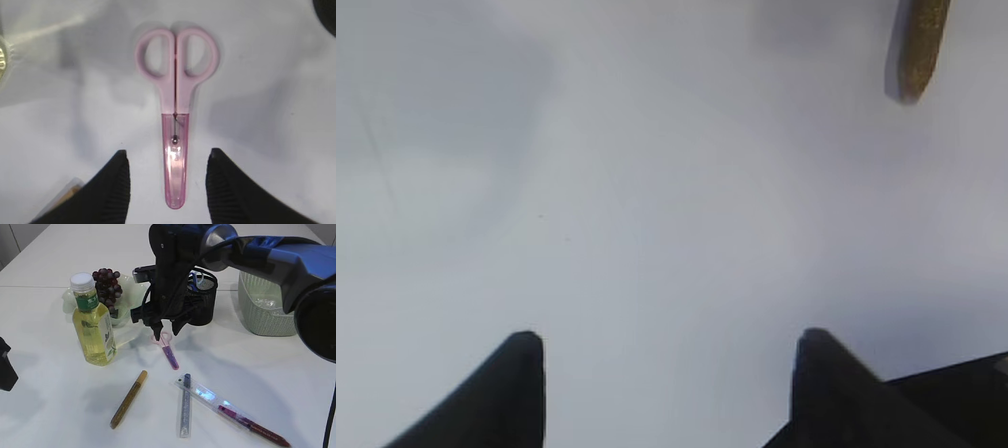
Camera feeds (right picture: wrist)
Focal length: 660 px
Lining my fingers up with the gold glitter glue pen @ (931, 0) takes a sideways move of 4.1 in right.
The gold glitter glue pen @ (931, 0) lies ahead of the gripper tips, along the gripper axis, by 6.9 in.
